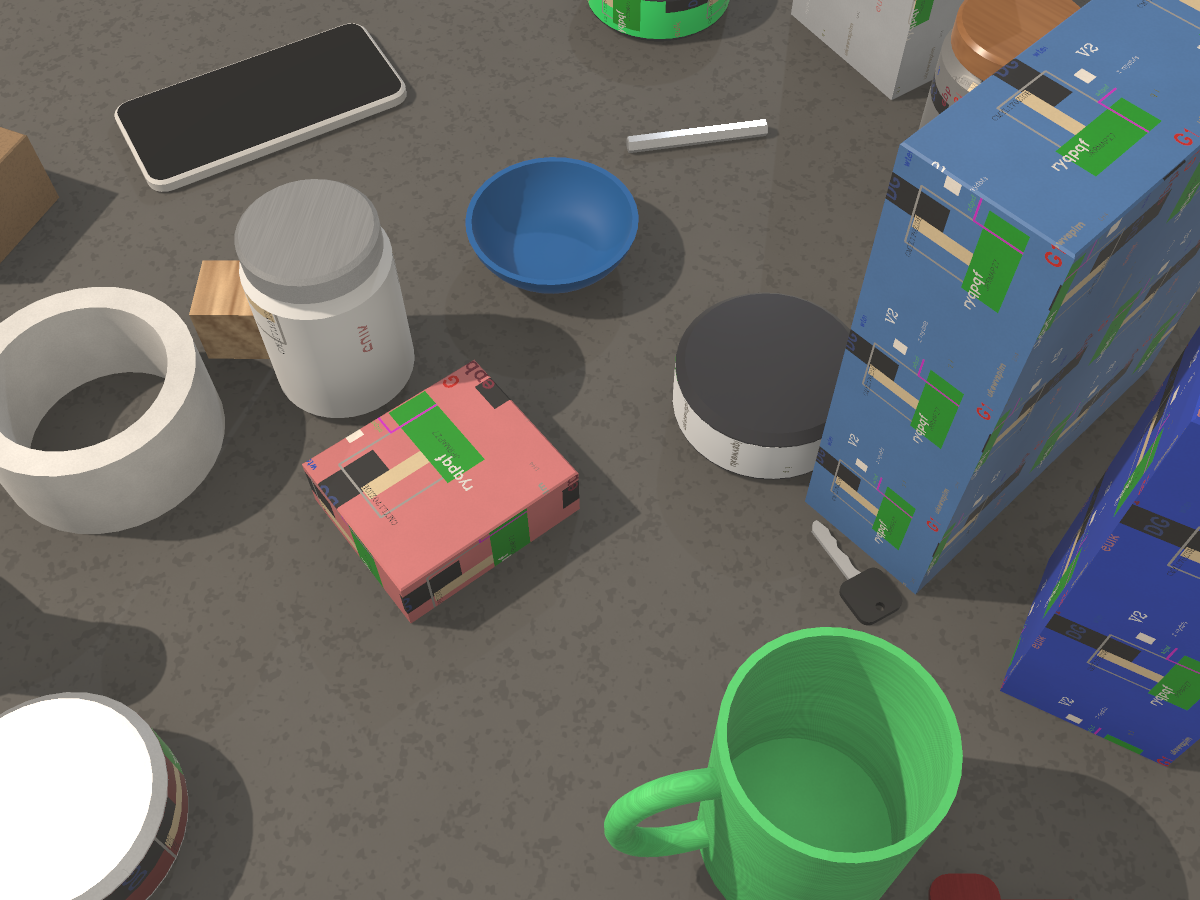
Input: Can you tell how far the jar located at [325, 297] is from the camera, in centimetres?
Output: 49.5 cm
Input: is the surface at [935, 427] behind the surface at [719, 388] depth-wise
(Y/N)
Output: N
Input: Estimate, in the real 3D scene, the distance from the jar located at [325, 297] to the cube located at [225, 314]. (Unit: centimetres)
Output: 8.8 cm
